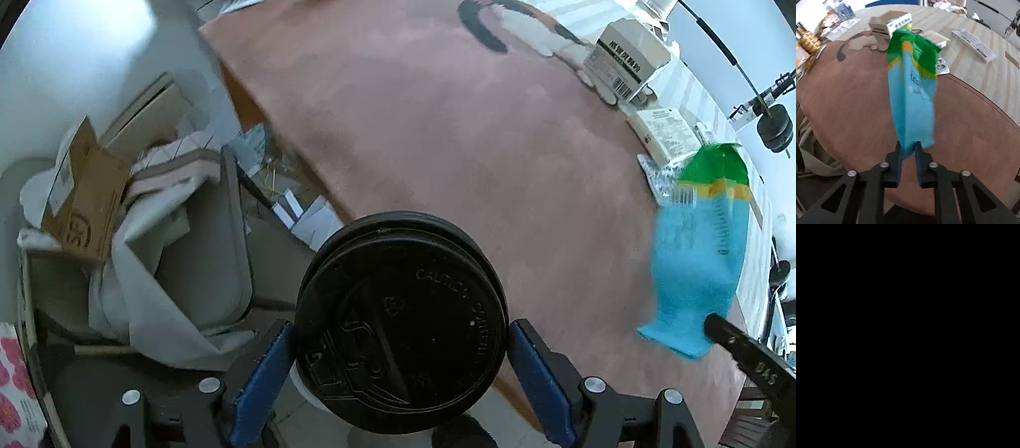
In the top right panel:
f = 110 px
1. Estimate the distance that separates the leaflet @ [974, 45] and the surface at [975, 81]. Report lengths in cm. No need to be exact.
14 cm
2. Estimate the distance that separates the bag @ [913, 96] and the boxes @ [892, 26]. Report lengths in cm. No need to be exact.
21 cm
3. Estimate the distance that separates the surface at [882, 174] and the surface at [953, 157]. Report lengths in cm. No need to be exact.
14 cm
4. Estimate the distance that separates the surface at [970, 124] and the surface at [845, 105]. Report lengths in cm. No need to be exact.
26 cm
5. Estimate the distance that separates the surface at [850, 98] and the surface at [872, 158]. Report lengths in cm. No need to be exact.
14 cm
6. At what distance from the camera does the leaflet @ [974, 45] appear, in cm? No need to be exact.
22 cm
